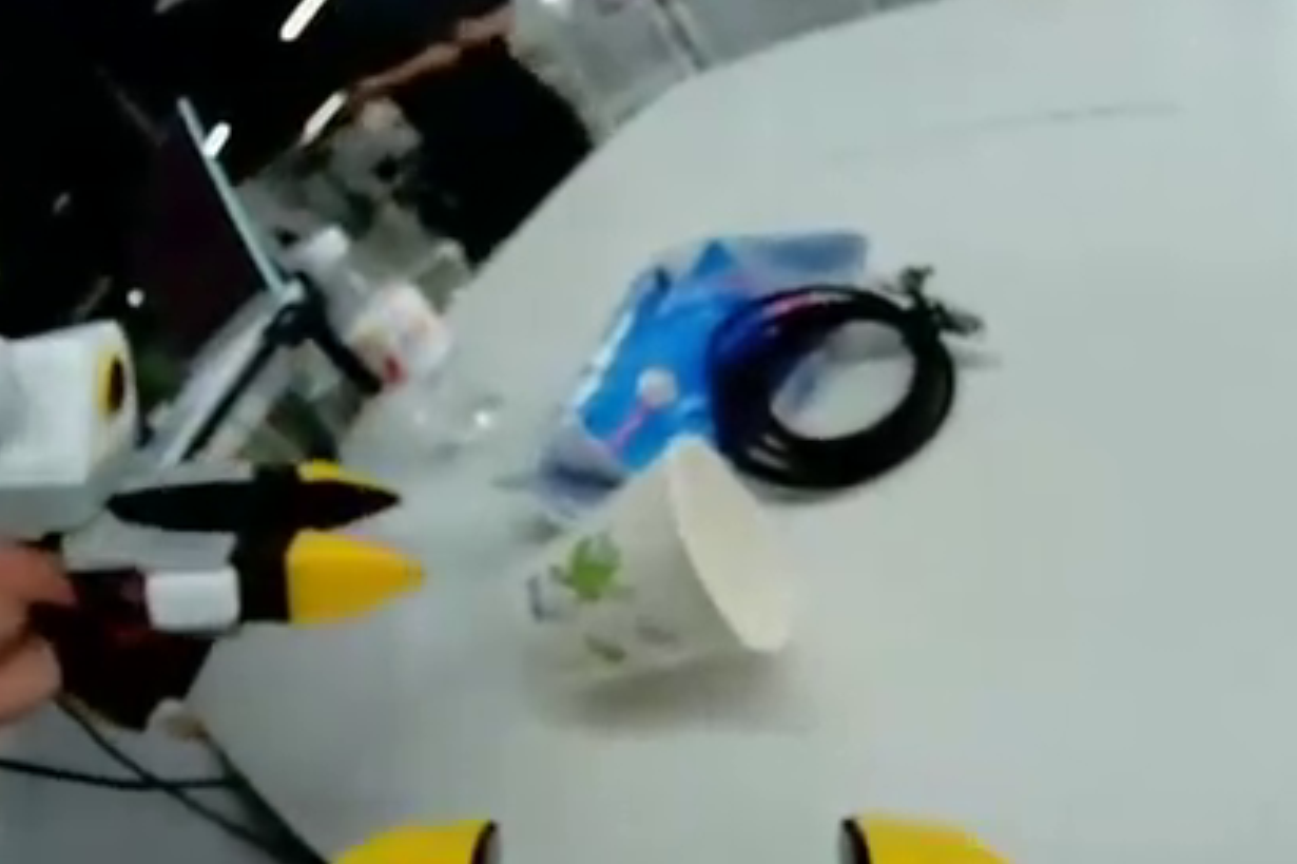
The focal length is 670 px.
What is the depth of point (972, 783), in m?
0.157
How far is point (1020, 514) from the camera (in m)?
0.198
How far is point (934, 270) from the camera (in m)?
0.302
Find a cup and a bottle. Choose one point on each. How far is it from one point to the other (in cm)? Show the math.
Cup: at (662, 568), depth ≈ 19.2 cm
Bottle: at (387, 327), depth ≈ 38.6 cm
Offset across the image ≈ 21.6 cm
Depth offset = 38.6 - 19.2 = 19.4 cm
Total distance = √(offset across the image² + depth offset²) = √(21.6² + 19.4²) = 29.0 cm
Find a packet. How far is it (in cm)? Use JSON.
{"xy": [697, 352], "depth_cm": 31.0}
